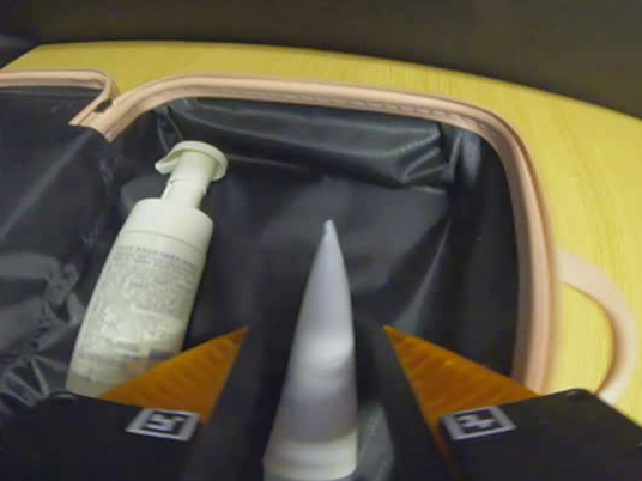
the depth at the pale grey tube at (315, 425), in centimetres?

11.6

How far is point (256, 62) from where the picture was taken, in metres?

0.287

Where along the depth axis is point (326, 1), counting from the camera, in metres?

0.282

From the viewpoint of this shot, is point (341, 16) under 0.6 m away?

Yep.

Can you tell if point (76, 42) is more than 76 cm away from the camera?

Nope.

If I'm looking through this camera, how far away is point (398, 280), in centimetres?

19.4

